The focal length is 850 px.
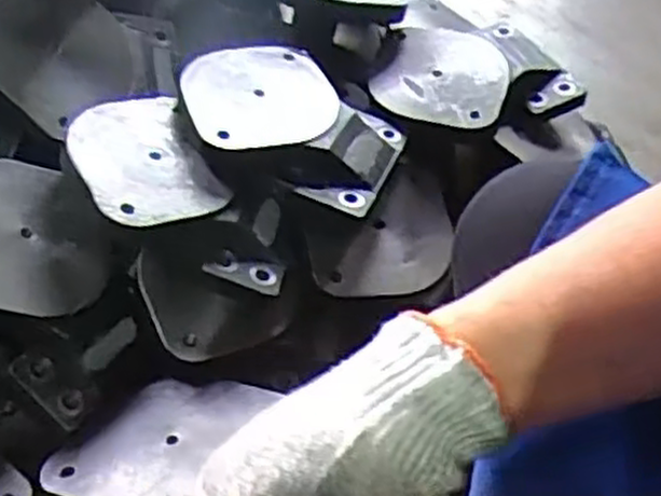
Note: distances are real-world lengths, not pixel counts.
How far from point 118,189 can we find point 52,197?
92mm

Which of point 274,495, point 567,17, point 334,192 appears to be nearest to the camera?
point 274,495

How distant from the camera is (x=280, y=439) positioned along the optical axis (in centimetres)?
29.6

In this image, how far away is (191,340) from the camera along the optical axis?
2.141 feet

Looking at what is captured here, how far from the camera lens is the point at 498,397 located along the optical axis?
320 millimetres

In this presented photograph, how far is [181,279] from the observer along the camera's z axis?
65.5 centimetres

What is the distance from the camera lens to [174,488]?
1.807 feet

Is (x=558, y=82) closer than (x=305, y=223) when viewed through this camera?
No

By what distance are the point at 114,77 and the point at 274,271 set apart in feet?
0.779

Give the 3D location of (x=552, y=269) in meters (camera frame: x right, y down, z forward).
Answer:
(0.089, 0.008, 0.339)

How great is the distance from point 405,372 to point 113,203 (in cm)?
37.8

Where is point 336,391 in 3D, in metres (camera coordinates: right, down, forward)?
(0.002, 0.053, 0.310)

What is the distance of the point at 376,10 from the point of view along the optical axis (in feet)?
2.787

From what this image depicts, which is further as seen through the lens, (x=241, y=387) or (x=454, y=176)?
(x=454, y=176)

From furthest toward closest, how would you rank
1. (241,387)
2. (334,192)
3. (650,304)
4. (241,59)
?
(241,59) → (334,192) → (241,387) → (650,304)

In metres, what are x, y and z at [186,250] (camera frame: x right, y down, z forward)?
(-0.112, 0.002, 0.658)

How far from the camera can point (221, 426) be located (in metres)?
0.590

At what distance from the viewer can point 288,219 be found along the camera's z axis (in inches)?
29.08

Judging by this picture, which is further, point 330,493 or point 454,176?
point 454,176

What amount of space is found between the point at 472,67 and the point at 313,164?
213 millimetres

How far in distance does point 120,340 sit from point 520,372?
39.5cm

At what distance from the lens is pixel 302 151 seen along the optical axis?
70.9cm

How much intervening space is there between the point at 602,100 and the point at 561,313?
1.050m
